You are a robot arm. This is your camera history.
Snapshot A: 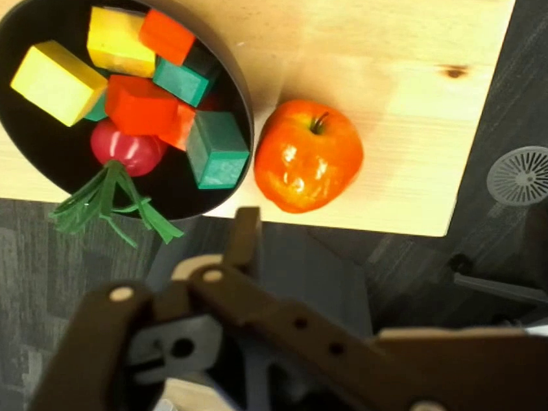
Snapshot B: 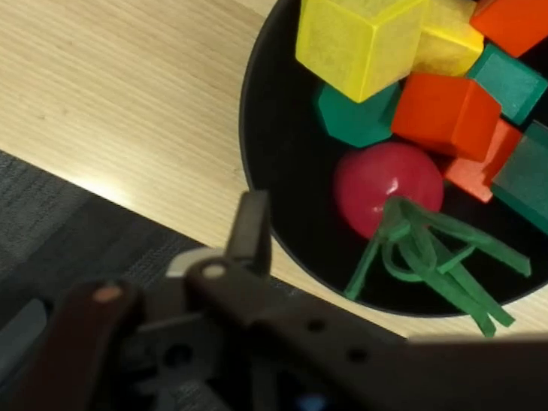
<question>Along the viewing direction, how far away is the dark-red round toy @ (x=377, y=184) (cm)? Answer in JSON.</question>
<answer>{"value_cm": 25.1}</answer>
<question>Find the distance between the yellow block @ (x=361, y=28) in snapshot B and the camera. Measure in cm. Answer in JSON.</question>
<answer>{"value_cm": 19.7}</answer>
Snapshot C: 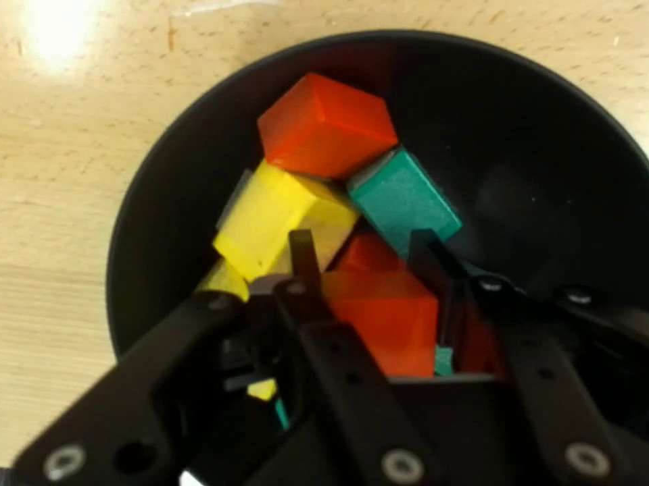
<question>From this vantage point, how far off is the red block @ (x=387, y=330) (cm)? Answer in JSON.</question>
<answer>{"value_cm": 14.9}</answer>
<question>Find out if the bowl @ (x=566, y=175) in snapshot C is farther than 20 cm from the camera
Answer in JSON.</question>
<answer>{"value": false}</answer>
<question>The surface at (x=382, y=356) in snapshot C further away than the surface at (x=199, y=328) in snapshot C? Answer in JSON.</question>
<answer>{"value": true}</answer>
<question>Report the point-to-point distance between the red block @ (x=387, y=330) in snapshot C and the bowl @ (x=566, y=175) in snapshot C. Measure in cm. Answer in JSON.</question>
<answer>{"value_cm": 7.8}</answer>
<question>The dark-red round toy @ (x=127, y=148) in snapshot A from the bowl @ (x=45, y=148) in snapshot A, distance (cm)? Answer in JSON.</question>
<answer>{"value_cm": 6.8}</answer>
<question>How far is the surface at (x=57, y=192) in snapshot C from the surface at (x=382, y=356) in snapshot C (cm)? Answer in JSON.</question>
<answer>{"value_cm": 17.7}</answer>
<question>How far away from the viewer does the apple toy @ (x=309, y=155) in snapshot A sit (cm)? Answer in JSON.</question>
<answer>{"value_cm": 34.9}</answer>
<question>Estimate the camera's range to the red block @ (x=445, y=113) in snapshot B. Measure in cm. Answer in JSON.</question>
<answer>{"value_cm": 22.0}</answer>
